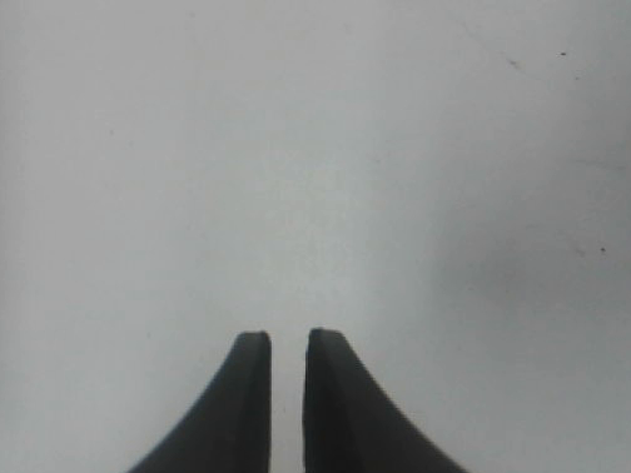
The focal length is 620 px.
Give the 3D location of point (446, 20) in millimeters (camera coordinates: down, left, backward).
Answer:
(-73, -44, -212)

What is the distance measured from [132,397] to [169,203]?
82 mm

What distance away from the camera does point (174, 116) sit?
24.1cm

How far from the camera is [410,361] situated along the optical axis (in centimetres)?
22.5

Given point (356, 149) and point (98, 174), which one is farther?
point (98, 174)

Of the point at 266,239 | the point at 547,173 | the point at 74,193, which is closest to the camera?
the point at 547,173

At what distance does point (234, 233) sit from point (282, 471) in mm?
92

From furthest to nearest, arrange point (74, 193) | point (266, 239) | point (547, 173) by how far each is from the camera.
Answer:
point (74, 193) → point (266, 239) → point (547, 173)

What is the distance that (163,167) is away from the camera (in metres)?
0.24

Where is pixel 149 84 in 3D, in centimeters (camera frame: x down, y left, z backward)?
(-6.0, 6.5, -24.3)

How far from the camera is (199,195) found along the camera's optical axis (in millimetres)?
241

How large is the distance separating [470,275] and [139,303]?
130 mm

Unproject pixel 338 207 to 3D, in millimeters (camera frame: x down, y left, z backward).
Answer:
(-11, -8, -227)

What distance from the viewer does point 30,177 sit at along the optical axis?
0.26 m

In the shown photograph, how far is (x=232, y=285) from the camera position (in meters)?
0.24

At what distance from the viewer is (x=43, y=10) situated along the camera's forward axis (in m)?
0.25

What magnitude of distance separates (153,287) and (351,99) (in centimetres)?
10.8

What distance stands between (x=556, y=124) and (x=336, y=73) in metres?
0.08

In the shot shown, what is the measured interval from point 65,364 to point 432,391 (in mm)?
152

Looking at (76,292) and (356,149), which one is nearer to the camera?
(356,149)

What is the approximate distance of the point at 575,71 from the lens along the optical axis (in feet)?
0.67

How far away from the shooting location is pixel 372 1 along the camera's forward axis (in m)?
0.22
